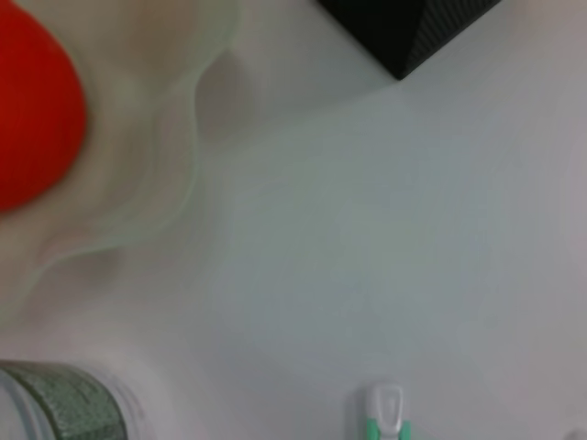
Question: What's the straight distance from the point at (x=92, y=290) over to the point at (x=553, y=364)? I need it in metres.
Answer: 0.179 m

Question: For this image, determine the depth of the point at (x=429, y=182). I need it in metres.
Answer: 0.231 m

Question: Is the point at (x=553, y=364) less than 0.16 m out from the lens?
Answer: no

Question: Please determine how far apart the point at (x=561, y=170) and the point at (x=435, y=187) are. I need it in metres.
Answer: 0.052 m

Question: What's the distance from my viewpoint to the point at (x=92, y=290)? I need it in metres.
Answer: 0.223 m

Question: How far does the camera sit from the point at (x=435, y=187)? I need it in metres.
Answer: 0.230 m

